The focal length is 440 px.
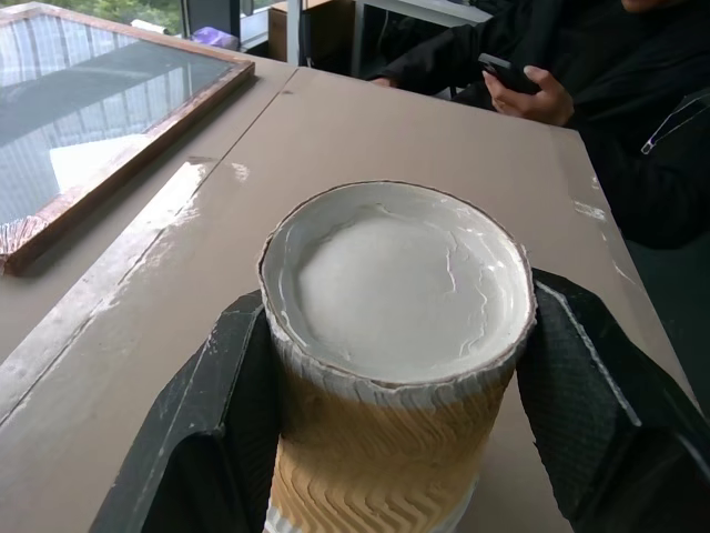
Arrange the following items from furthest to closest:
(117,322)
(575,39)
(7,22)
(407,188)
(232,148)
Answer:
1. (575,39)
2. (7,22)
3. (232,148)
4. (117,322)
5. (407,188)

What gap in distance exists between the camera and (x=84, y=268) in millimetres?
288

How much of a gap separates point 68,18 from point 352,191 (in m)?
0.671

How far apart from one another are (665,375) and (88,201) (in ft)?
1.199

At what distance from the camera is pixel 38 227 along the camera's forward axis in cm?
29.0

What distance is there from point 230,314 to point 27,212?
299 mm

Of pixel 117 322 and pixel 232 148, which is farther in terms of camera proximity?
pixel 232 148

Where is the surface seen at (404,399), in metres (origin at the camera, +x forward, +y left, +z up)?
(0.068, -0.007, -0.020)

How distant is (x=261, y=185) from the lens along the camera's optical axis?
0.386 m

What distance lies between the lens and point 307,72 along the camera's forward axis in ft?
1.934

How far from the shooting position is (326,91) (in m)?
0.557

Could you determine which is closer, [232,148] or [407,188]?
[407,188]

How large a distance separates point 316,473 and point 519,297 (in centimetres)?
5.2

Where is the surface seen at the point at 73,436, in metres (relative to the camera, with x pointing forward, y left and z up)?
(0.211, 0.139, -0.082)

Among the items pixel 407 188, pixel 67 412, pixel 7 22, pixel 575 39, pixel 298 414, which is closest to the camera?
pixel 298 414

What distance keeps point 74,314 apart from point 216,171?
0.180m

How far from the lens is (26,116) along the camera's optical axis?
383 millimetres

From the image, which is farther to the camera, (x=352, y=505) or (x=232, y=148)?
(x=232, y=148)

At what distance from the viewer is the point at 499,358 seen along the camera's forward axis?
7.3 centimetres

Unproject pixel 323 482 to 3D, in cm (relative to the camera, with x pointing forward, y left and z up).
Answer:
(8.7, 0.7, -4.3)

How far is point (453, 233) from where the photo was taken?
9.9 cm

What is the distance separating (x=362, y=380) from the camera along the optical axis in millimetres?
68

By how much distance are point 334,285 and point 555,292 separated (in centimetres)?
4.1
